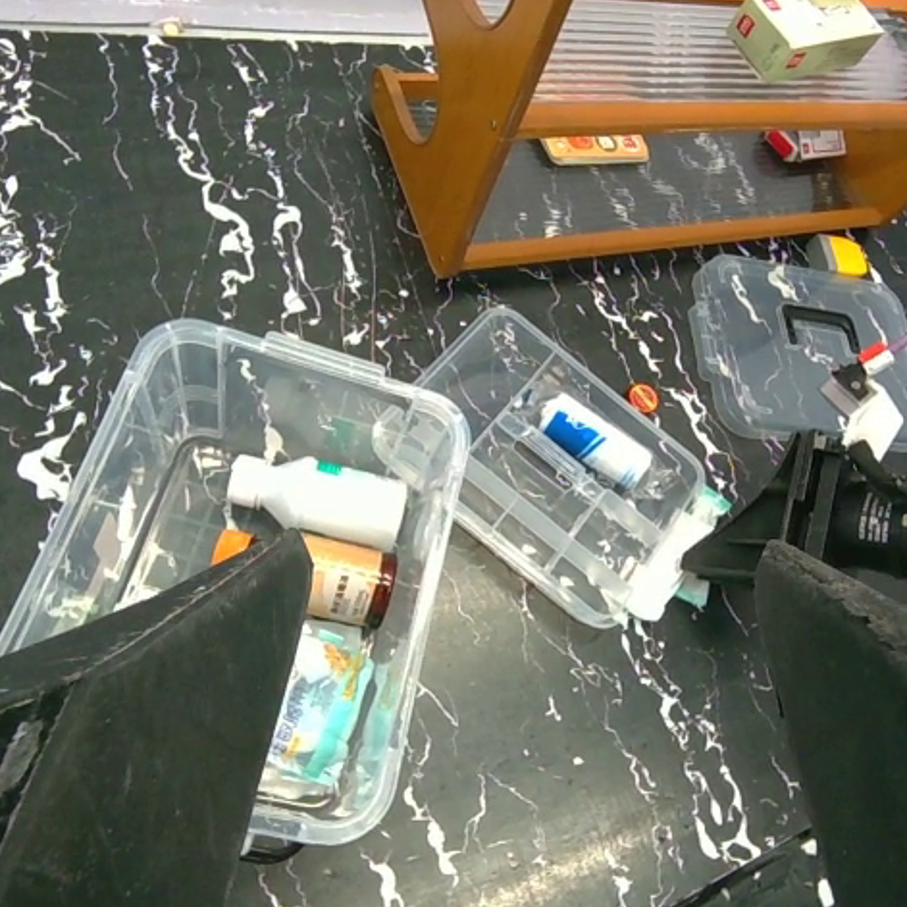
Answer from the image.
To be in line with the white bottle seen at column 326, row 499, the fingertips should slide 120 millimeters left.
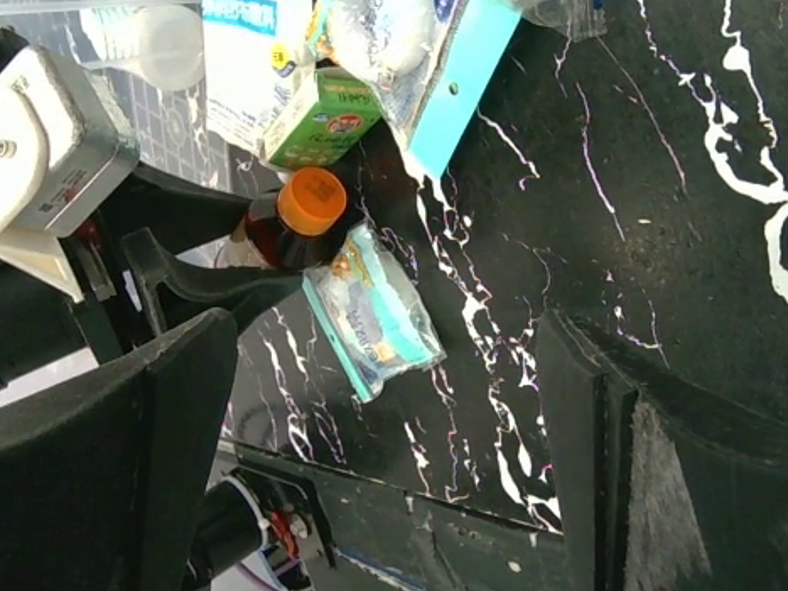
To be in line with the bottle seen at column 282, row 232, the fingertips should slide 55 millimeters left.
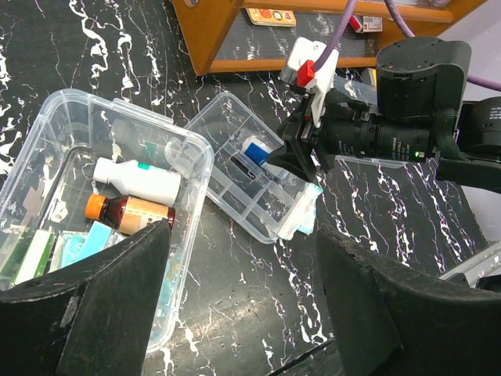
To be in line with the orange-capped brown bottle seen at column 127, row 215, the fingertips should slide 132 millimeters left.
